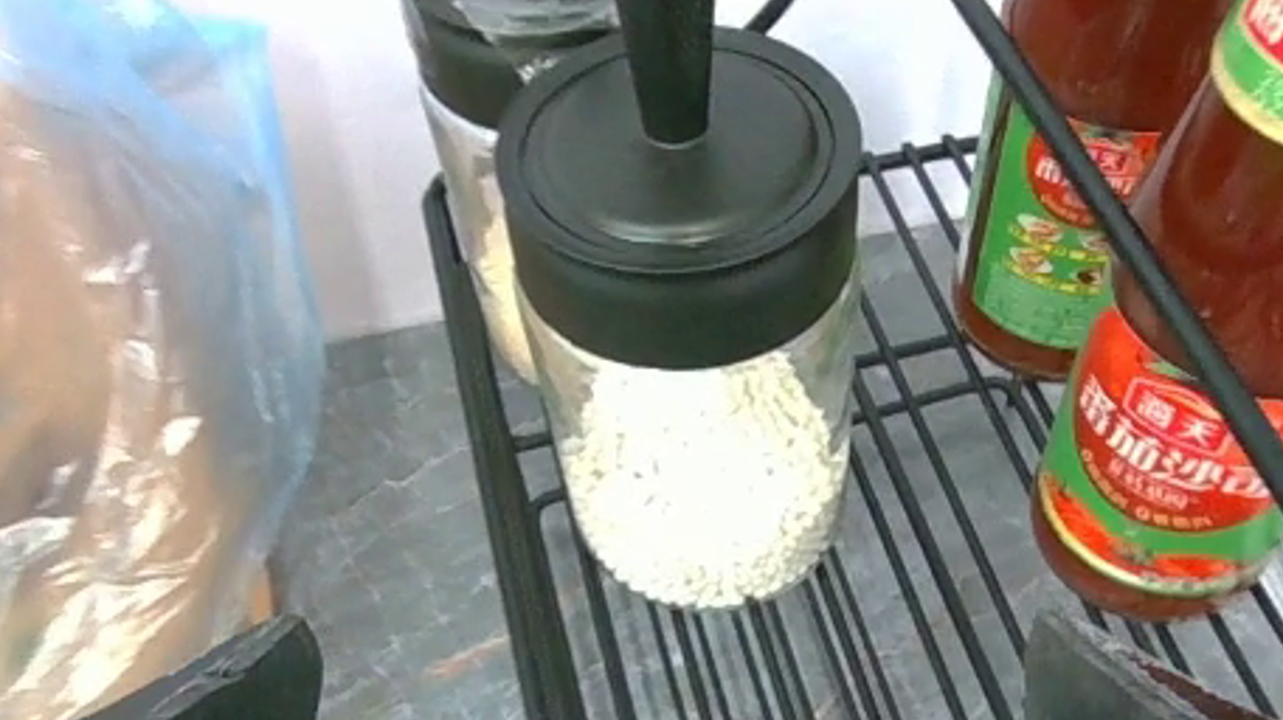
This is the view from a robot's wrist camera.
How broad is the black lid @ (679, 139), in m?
The span of the black lid @ (679, 139) from edge to edge is 0.062 meters.
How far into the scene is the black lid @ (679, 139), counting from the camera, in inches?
The distance between the lens and the black lid @ (679, 139) is 7.8 inches.
